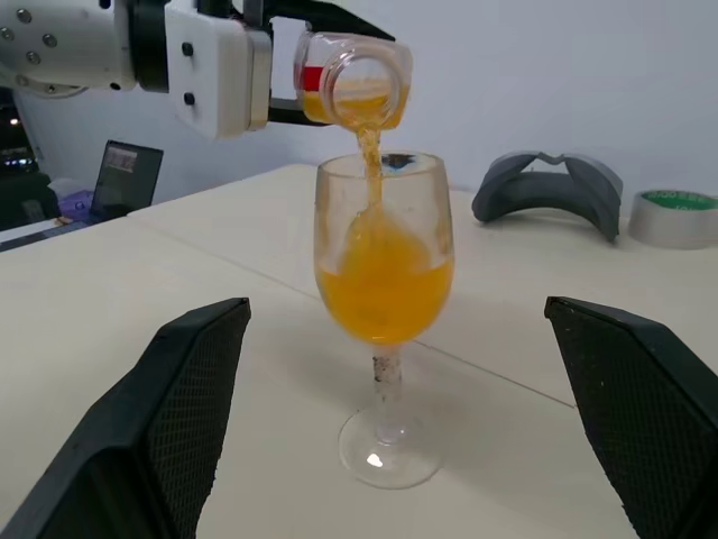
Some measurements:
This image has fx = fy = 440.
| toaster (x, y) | can't see any toaster |
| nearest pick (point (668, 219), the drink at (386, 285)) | the drink at (386, 285) |
